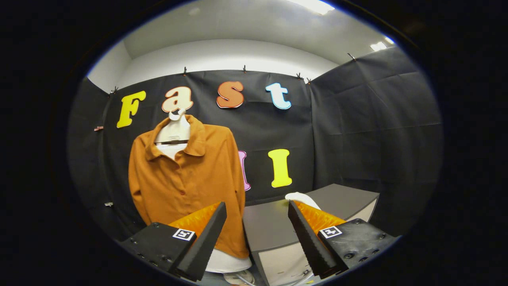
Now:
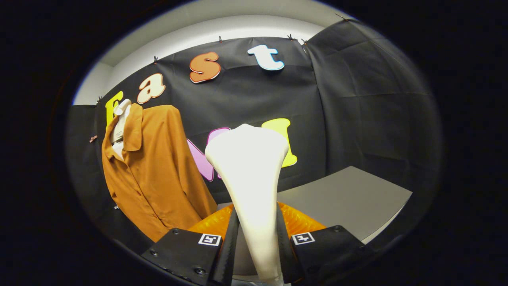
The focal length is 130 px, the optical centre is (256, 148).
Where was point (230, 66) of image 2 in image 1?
[251, 99]
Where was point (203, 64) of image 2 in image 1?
[230, 91]
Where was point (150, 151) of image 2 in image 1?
[212, 159]
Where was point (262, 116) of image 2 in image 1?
[269, 146]
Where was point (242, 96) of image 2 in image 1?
[257, 127]
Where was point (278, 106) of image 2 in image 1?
[282, 139]
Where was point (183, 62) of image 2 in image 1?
[211, 83]
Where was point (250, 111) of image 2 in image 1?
[261, 141]
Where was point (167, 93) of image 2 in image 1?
[194, 110]
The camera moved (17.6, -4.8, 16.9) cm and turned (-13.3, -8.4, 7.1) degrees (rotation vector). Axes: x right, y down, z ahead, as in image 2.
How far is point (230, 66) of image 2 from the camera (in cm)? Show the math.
Same point in image 1: (251, 99)
Lens distortion: too large to triangulate
Depth ≈ 62.2 cm
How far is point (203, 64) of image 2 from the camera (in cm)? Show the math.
Same point in image 1: (230, 91)
Lens distortion: too large to triangulate
Depth ≈ 58.6 cm
